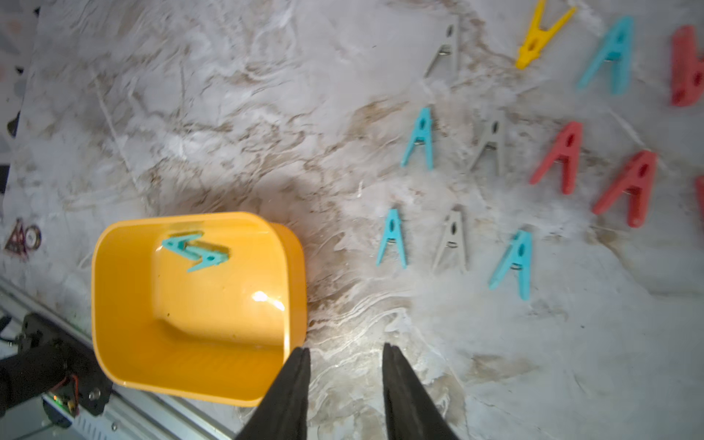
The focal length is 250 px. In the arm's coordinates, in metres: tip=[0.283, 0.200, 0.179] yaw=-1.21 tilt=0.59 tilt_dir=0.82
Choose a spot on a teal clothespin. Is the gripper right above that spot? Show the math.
Teal clothespin: pixel (614, 51)
Where the gripper would land: (394, 282)
Offset right in the picture ≈ 0.177 m
Offset up in the picture ≈ 0.184 m
Picture right, in the arm's axes = (cos(yaw), sin(yaw)) = (cos(-1.21), sin(-1.21)) = (0.353, -0.936)
Picture up, in the arm's axes = (-sin(yaw), cos(yaw)) = (0.936, 0.353)
Move = offset right * picture right + offset up * picture up = 0.177 * (0.353, -0.936) + 0.184 * (0.936, 0.353) = (0.235, -0.101) m
New position = tip + move = (0.283, 0.200) + (0.235, -0.101) = (0.518, 0.099) m
Length of the move = sqrt(0.235^2 + (-0.101)^2) = 0.256 m
Lined up (within 0.02 m)? 0.256 >= 0.02, so no
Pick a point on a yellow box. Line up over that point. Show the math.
Yellow box: pixel (196, 335)
Where the gripper would land: (394, 282)
Offset right in the picture ≈ -0.250 m
Offset up in the picture ≈ -0.076 m
Picture right, in the arm's axes = (cos(yaw), sin(yaw)) = (cos(-1.21), sin(-1.21)) = (0.353, -0.936)
Picture up, in the arm's axes = (-sin(yaw), cos(yaw)) = (0.936, 0.353)
Move = offset right * picture right + offset up * picture up = -0.250 * (0.353, -0.936) + (-0.076) * (0.936, 0.353) = (-0.159, 0.207) m
New position = tip + move = (0.283, 0.200) + (-0.159, 0.207) = (0.124, 0.407) m
Length of the move = sqrt((-0.159)^2 + 0.207^2) = 0.261 m
Lined up before the move (within 0.02 m)? 0.261 >= 0.02, so no
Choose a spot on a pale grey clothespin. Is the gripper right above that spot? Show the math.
Pale grey clothespin: pixel (448, 48)
Where the gripper would land: (394, 282)
Offset right in the picture ≈ 0.054 m
Offset up in the picture ≈ 0.214 m
Picture right, in the arm's axes = (cos(yaw), sin(yaw)) = (cos(-1.21), sin(-1.21)) = (0.353, -0.936)
Picture up, in the arm's axes = (-sin(yaw), cos(yaw)) = (0.936, 0.353)
Move = offset right * picture right + offset up * picture up = 0.054 * (0.353, -0.936) + 0.214 * (0.936, 0.353) = (0.219, 0.025) m
New position = tip + move = (0.283, 0.200) + (0.219, 0.025) = (0.502, 0.225) m
Length of the move = sqrt(0.219^2 + 0.025^2) = 0.220 m
Lined up (within 0.02 m)? 0.220 >= 0.02, so no
